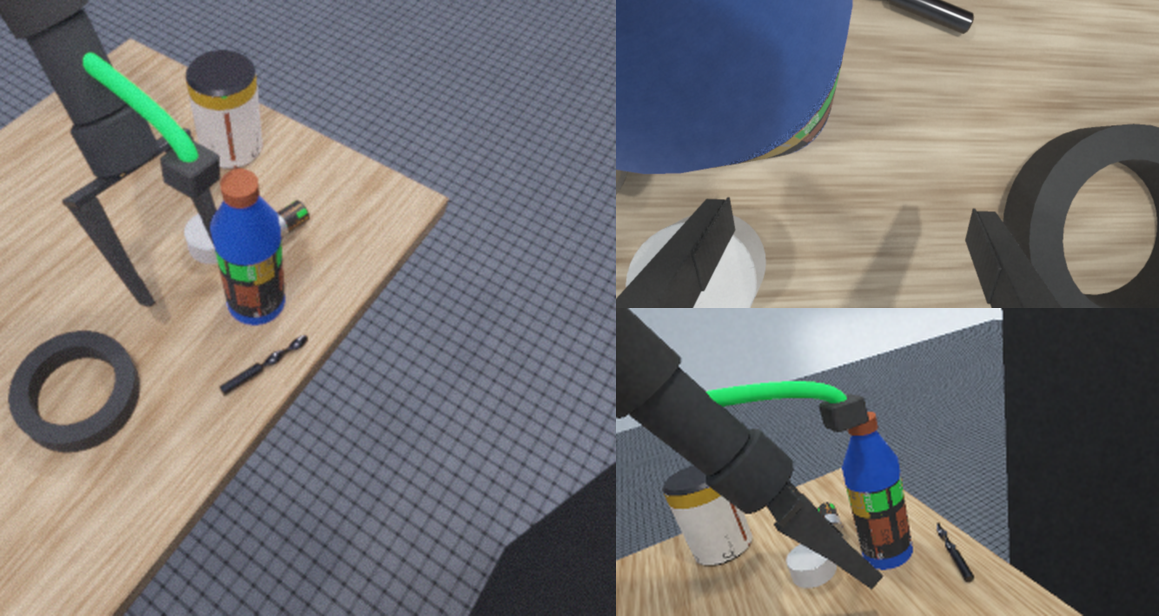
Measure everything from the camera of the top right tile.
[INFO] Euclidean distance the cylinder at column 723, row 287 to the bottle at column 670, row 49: 135 mm
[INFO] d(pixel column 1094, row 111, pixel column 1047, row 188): 64 mm
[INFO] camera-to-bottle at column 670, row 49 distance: 31 mm
